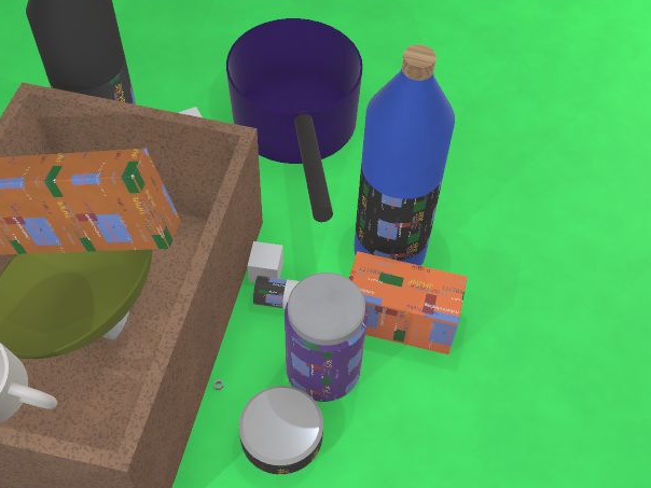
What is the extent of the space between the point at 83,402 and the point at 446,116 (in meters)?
0.476

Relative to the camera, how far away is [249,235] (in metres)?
0.974

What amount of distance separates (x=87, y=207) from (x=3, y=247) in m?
0.123

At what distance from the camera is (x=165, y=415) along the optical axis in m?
0.769

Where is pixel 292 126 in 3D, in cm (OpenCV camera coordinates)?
(-4.0, -14.3, 103.0)

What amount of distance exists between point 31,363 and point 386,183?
425 millimetres

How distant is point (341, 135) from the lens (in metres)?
1.082

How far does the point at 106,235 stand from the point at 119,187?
2.77 inches

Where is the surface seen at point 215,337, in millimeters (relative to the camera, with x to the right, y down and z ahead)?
(-117, 99, 905)

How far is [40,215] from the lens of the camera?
80.5cm

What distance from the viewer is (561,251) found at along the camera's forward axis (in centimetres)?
102.4

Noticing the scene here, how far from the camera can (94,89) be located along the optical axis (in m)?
0.947

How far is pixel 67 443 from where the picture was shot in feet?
2.295

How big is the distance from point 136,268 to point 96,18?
0.859 feet

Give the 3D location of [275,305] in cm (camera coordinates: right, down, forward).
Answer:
(-5.6, 6.9, 95.3)

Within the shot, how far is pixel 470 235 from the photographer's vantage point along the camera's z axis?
103.5 cm

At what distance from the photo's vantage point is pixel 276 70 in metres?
1.171
